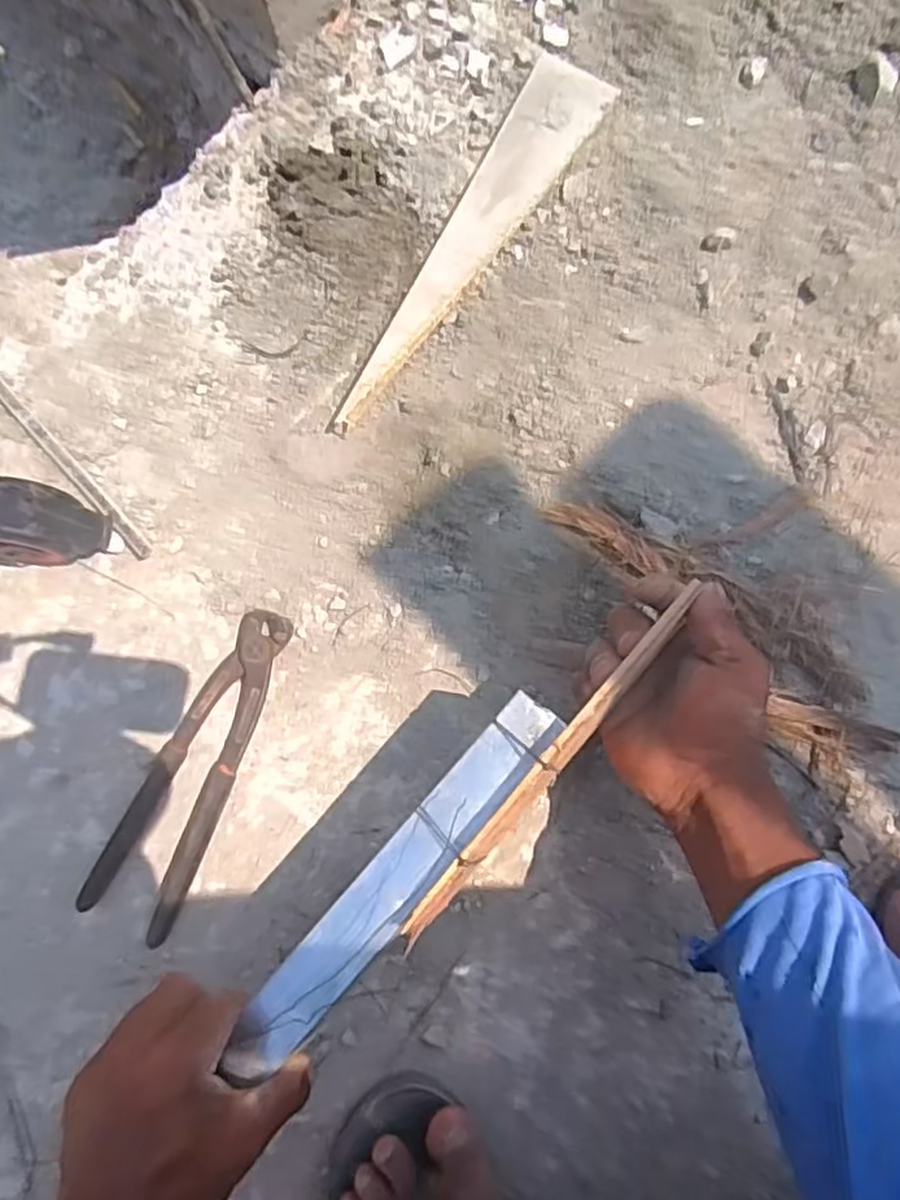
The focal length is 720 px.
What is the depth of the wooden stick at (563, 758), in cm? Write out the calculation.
Edge pixels: (700, 587), (404, 939)
Actual span ≈ 23.6 cm
Span in the image = sqrt((700 - 404)^2 + (939 - 587)^2) = 460 px
Distance from the camera = focal length * actual span / span in the image = 720 * 23.6 / 460 = 36.9 cm
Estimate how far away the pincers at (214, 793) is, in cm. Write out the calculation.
Edge pixels: (291, 634), (152, 914)
Actual span ≈ 20.5 cm
Span in the image = sqrt((291 - 152)^2 + (914 - 634)^2) = 313 px
Distance from the camera = focal length * actual span / span in the image = 720 * 20.5 / 313 = 47.2 cm
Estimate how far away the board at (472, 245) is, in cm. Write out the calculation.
Edge pixels: (556, 55), (340, 433)
Actual span ≈ 30.8 cm
Span in the image = sqrt((556 - 340)^2 + (433 - 55)^2) = 435 px
Distance from the camera = focal length * actual span / span in the image = 720 * 30.8 / 435 = 51.0 cm
